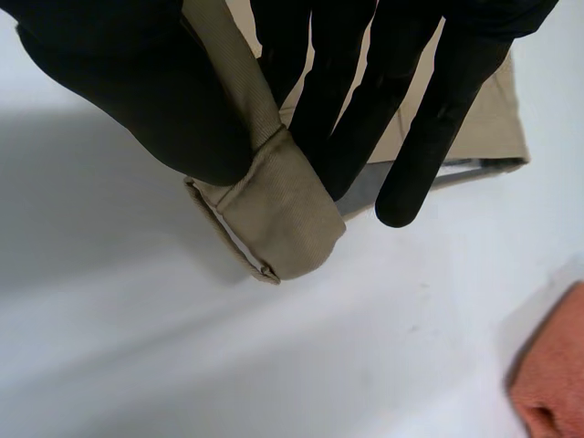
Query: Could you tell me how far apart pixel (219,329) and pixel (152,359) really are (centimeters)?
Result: 3.8 cm.
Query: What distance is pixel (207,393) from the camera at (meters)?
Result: 0.202 m.
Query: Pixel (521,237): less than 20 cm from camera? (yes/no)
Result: No.
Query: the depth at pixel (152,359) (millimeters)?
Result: 192 mm.
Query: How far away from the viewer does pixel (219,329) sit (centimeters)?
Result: 20.8 cm.
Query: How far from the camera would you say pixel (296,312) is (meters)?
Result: 0.229 m.
